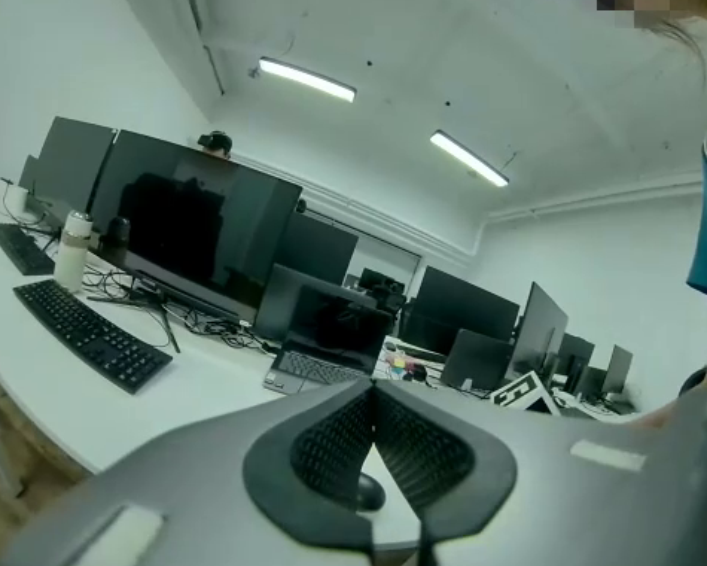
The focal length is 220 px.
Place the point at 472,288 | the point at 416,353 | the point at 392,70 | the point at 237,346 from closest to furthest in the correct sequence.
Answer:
the point at 237,346 → the point at 472,288 → the point at 416,353 → the point at 392,70

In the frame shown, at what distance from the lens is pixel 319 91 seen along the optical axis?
2570 millimetres

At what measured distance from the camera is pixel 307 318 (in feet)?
2.308

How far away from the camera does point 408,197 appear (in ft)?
10.615

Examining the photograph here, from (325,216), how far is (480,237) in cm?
260.8

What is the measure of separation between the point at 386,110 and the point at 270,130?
1.743 m

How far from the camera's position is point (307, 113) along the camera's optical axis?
9.482 ft

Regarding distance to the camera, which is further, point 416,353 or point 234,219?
point 416,353

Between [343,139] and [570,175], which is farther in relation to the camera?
[343,139]

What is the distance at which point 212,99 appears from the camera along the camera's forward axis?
2612 mm

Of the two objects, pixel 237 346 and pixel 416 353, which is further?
pixel 416 353

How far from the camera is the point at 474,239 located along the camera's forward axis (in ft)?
11.286

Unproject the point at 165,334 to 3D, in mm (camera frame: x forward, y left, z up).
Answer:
(481, 477, -133)

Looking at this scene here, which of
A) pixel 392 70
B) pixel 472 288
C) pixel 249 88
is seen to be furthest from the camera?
pixel 249 88

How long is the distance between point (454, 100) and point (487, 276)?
249.7 cm

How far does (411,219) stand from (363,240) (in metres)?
0.856

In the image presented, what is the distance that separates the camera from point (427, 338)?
97.5 cm

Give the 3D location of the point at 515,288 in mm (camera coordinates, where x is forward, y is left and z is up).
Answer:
(2594, -2180, -86)

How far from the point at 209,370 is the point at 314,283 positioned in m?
0.385

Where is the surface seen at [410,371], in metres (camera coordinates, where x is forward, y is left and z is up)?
(0.742, -0.194, -0.312)

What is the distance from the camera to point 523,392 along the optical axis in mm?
175

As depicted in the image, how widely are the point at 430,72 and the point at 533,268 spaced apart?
2.669 m

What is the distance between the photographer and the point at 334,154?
3.041m
